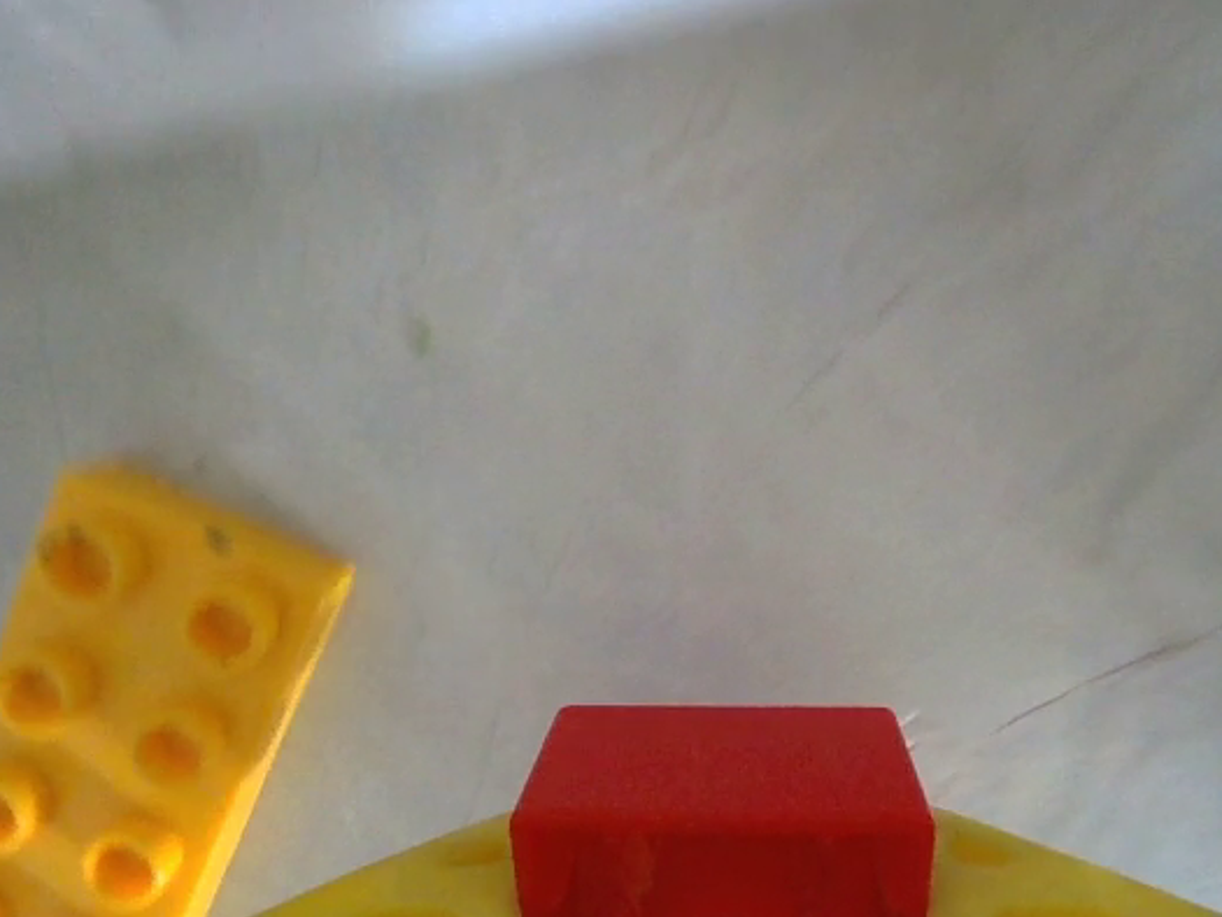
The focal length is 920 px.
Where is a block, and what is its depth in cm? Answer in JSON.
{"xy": [725, 862], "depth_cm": 7.2}
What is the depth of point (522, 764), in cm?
11.8
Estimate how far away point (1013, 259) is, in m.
0.109
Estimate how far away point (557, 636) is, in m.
0.115
